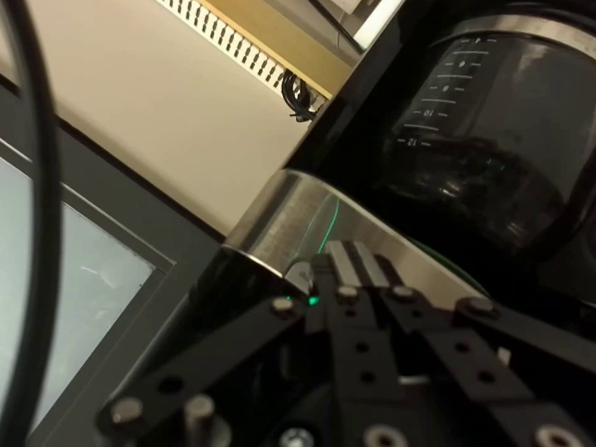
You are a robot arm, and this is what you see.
The camera sees pixel (229, 155) at a depth of 55.3 cm.
The distance between the lens and pixel (406, 277) is 19.7 cm.
When pixel (90, 48) and pixel (399, 176) are compared by camera distance, the farther is pixel (90, 48).
The straight-line distance between pixel (406, 277) and pixel (90, 48) is 49.6 cm.
